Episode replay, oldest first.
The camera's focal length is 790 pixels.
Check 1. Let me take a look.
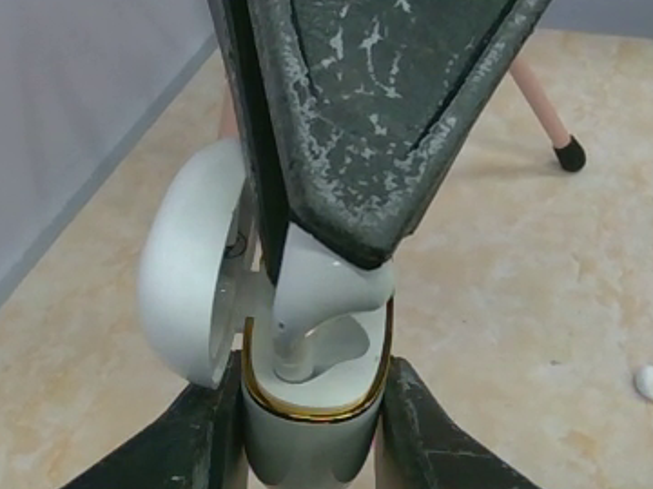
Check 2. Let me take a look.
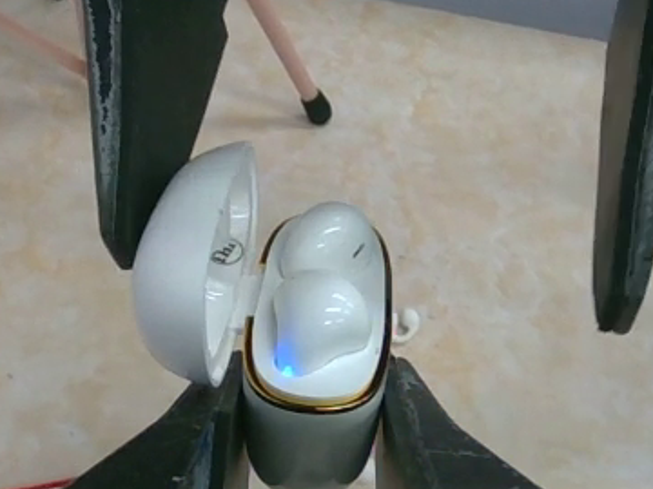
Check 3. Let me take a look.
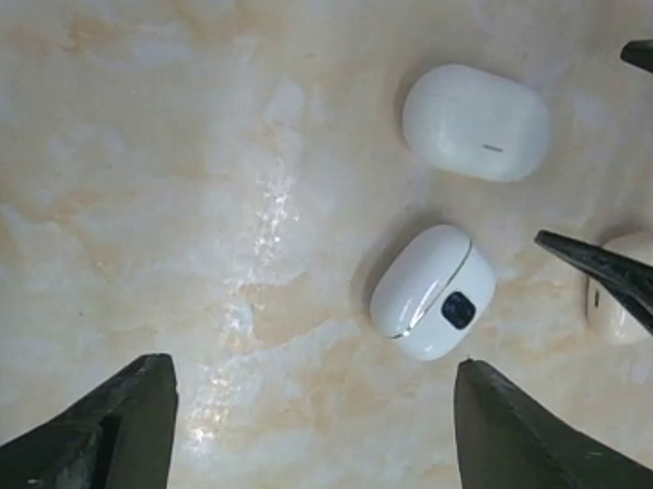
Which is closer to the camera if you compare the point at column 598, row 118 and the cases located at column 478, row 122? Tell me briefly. That would be the cases located at column 478, row 122.
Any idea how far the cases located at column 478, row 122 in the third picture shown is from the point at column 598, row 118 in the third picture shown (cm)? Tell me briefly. 8.7 centimeters
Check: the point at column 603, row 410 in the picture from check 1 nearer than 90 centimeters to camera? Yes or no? Yes
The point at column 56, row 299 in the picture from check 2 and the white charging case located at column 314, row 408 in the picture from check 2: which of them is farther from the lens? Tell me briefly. The point at column 56, row 299 in the picture from check 2 is further.
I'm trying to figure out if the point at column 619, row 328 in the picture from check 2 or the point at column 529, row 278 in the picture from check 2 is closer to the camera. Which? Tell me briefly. the point at column 619, row 328 in the picture from check 2
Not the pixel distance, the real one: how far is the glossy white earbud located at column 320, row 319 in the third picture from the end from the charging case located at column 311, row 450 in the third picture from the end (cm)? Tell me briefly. Looks like 2.4 centimeters.
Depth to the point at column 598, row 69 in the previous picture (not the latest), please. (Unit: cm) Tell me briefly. It's roughly 70.9 centimeters from the lens.
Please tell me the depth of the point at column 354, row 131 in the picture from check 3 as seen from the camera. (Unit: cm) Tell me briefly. Close to 30.4 centimeters.
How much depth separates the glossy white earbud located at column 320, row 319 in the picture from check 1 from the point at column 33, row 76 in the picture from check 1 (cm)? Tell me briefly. by 53.9 centimeters
